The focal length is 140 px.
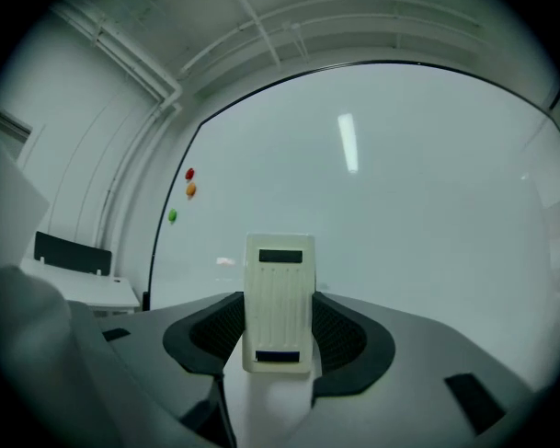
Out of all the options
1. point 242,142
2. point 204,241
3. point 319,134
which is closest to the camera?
point 319,134

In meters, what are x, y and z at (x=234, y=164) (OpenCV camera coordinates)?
(-0.075, -0.099, 0.213)

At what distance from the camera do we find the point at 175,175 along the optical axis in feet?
1.170

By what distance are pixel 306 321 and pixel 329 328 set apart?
0.076 ft

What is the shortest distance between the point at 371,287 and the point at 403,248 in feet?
0.129

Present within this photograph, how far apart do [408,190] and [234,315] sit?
16.6 centimetres

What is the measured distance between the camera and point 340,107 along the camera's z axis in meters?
0.150

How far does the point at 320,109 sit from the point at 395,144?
0.400 feet

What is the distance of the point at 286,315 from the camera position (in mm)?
86

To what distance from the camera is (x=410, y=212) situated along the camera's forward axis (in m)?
0.088

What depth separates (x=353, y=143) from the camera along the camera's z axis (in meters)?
0.128

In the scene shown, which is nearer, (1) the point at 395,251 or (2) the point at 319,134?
(1) the point at 395,251

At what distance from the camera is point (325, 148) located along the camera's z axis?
143mm

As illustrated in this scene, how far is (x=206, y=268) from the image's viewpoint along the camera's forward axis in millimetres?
180

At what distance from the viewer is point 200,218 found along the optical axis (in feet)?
0.714

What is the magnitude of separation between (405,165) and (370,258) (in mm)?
96

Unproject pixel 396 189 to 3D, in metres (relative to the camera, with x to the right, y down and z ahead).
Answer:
(0.102, -0.030, 0.098)

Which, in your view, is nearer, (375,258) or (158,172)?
(375,258)

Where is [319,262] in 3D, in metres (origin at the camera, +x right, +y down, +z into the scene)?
(0.034, 0.033, 0.114)

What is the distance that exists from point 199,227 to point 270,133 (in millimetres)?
192

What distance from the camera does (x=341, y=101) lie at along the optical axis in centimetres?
15.2

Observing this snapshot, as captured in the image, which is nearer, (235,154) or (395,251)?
(395,251)

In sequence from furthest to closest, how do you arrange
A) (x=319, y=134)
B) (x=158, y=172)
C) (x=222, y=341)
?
(x=158, y=172)
(x=319, y=134)
(x=222, y=341)
